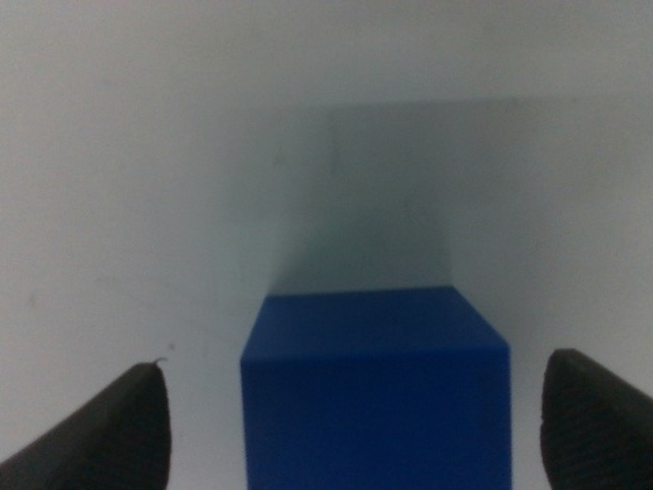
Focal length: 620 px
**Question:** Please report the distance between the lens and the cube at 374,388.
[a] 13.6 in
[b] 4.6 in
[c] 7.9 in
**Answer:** [b]

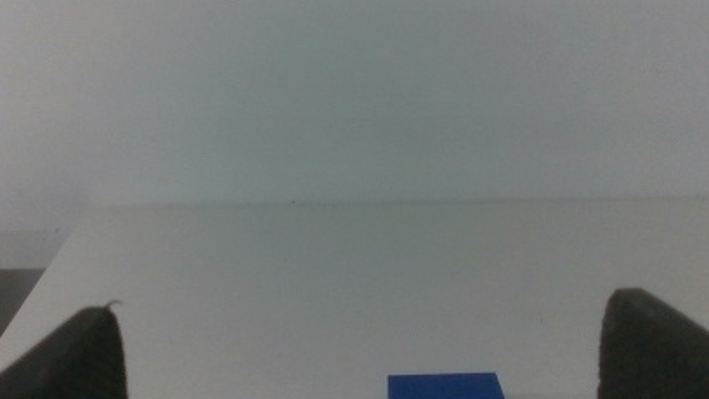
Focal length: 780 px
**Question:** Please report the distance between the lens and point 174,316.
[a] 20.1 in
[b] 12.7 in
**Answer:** [a]

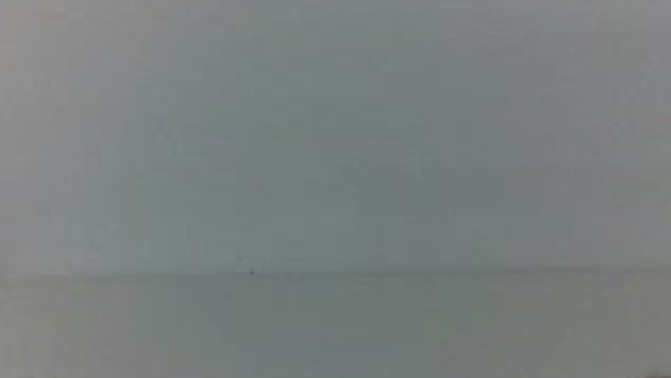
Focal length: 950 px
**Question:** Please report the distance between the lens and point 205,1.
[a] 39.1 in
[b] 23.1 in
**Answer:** [b]

